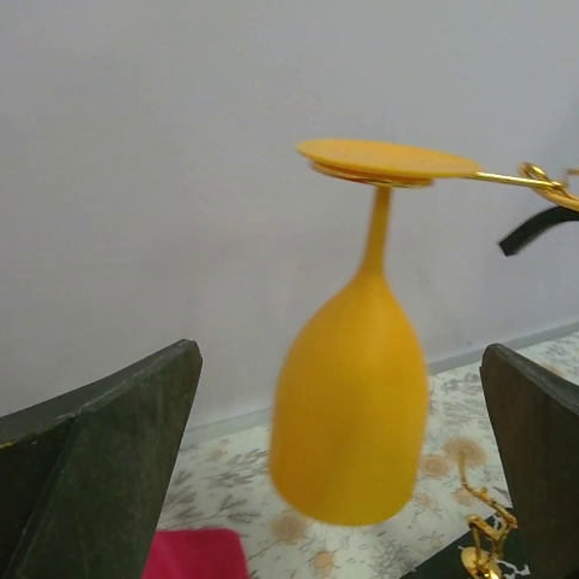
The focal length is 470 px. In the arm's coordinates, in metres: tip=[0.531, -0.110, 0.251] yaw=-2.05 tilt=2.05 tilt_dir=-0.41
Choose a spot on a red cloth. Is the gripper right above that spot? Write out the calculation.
Red cloth: at (203, 554)
Where the gripper would land: below the picture
Gap right in the picture ≈ -0.063 m
Gap up in the picture ≈ 0.091 m
Picture right, in the arm's axes = (cos(yaw), sin(yaw)) = (cos(-2.05), sin(-2.05)) = (-0.461, -0.887)
Picture up, in the arm's axes = (-sin(yaw), cos(yaw)) = (0.887, -0.461)
Move = gap right · picture right + gap up · picture up = -0.063 · (-0.461, -0.887) + 0.091 · (0.887, -0.461) = (0.110, 0.014) m
Goal = tip + move = (0.531, -0.110) + (0.110, 0.014) = (0.641, -0.096) m
Distance to move = √(0.110² + 0.014²) = 0.111 m
Lined up (within 0.02 m)? 0.111 ≥ 0.02, so no
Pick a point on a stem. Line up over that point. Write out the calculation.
Stem: at (372, 264)
Where the gripper would land: below the picture
Gap right in the picture ≈ 0.014 m
Gap up in the picture ≈ 0.068 m
Picture right, in the arm's axes = (cos(yaw), sin(yaw)) = (cos(-2.05), sin(-2.05)) = (-0.461, -0.887)
Picture up, in the arm's axes = (-sin(yaw), cos(yaw)) = (0.887, -0.461)
Move = gap right · picture right + gap up · picture up = 0.014 · (-0.461, -0.887) + 0.068 · (0.887, -0.461) = (0.054, -0.044) m
Goal = tip + move = (0.531, -0.110) + (0.054, -0.044) = (0.585, -0.154) m
Distance to move = √(0.054² + (-0.044)²) = 0.070 m
Lined up before the move (within 0.02 m)? 0.070 ≥ 0.02, so no
